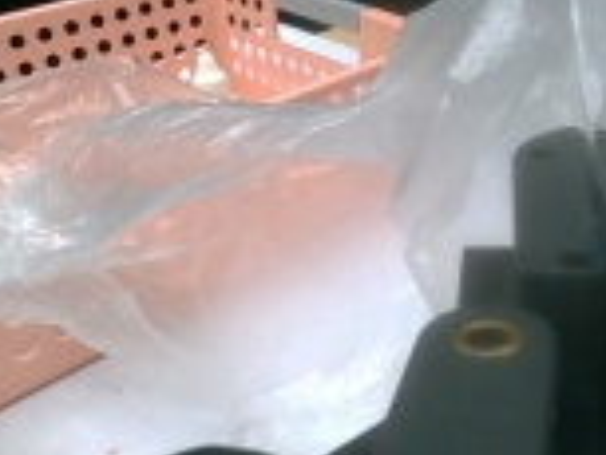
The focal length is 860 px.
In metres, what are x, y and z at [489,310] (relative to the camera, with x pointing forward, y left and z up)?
(0.075, -0.016, -0.007)

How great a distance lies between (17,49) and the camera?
1.670ft

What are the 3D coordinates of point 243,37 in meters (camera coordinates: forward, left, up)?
(0.557, 0.035, 0.119)

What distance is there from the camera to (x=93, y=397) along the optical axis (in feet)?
1.159

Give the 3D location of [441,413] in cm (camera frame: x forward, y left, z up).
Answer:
(6.3, -1.0, -1.4)

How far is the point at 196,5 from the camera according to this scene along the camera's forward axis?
22.36 inches

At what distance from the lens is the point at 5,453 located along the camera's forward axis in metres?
0.336

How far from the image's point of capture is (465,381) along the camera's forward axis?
67mm

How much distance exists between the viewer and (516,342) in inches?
2.80

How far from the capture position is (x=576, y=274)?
0.077m

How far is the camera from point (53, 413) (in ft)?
1.148

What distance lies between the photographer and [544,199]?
3.59 inches
